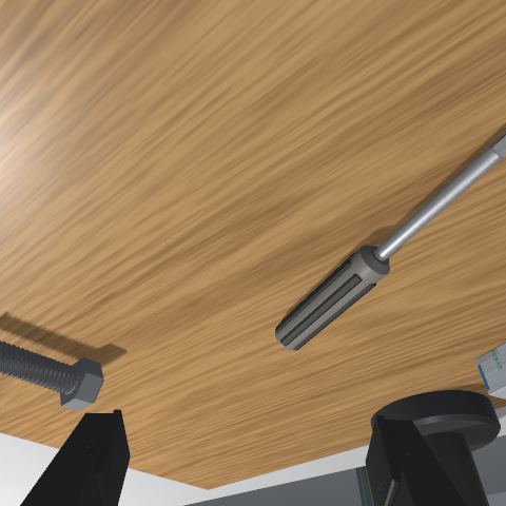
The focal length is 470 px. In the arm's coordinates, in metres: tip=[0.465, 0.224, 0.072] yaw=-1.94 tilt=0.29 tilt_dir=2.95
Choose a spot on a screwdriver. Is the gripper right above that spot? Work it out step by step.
Screwdriver: pixel (375, 259)
Where the gripper would land: (239, 161)
Gap right in the image ≈ 0.056 m
Gap up in the image ≈ -0.043 m
Image right, in the arm's axes = (cos(yaw), sin(yaw)) = (cos(-1.94), sin(-1.94)) = (-0.361, -0.933)
Image up, in the arm's axes = (-sin(yaw), cos(yaw)) = (0.933, -0.361)
Move = gap right * image right + gap up * image up = 0.056 * (-0.361, -0.933) + (-0.043) * (0.933, -0.361) = (-0.060, -0.037) m
Target = tip + move = (0.465, 0.224) + (-0.060, -0.037) = (0.405, 0.187) m
Distance to move = sqrt((-0.060)^2 + (-0.037)^2) = 0.070 m
Lined up (within 0.02 m)? 0.070 >= 0.02, so no
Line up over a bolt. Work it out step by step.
Bolt: pixel (42, 371)
Where the gripper would land: (239, 161)
Gap right in the image ≈ -0.106 m
Gap up in the image ≈ -0.125 m
Image right, in the arm's axes = (cos(yaw), sin(yaw)) = (cos(-1.94), sin(-1.94)) = (-0.361, -0.933)
Image up, in the arm's axes = (-sin(yaw), cos(yaw)) = (0.933, -0.361)
Move = gap right * image right + gap up * image up = -0.106 * (-0.361, -0.933) + (-0.125) * (0.933, -0.361) = (-0.078, 0.144) m
Target = tip + move = (0.465, 0.224) + (-0.078, 0.144) = (0.387, 0.368) m
Distance to move = sqrt((-0.078)^2 + 0.144^2) = 0.164 m
Lined up before moving (within 0.02 m)? 0.164 >= 0.02, so no
